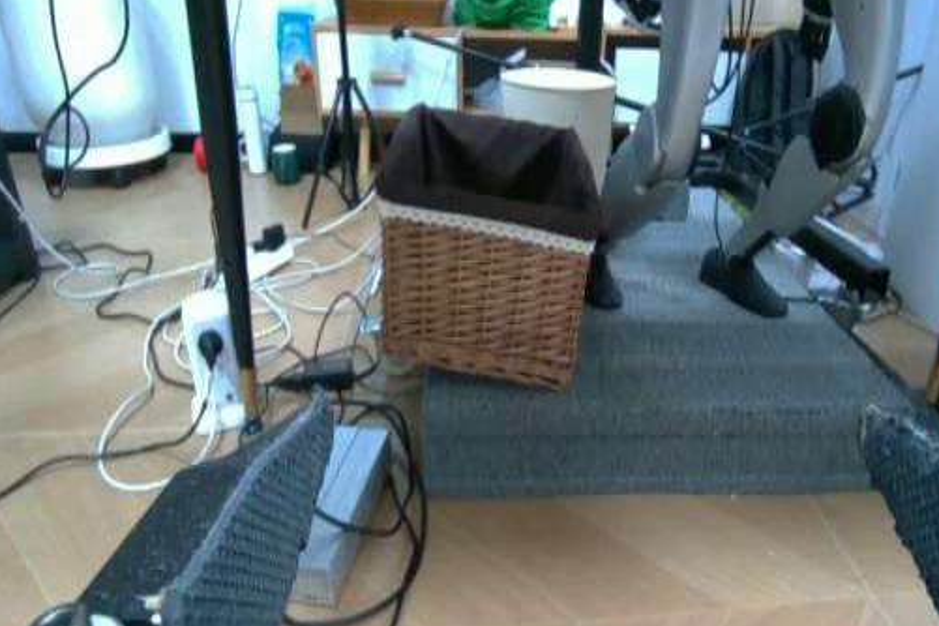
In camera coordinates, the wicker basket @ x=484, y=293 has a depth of 875 mm.
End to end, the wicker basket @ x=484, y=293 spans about 285 mm.
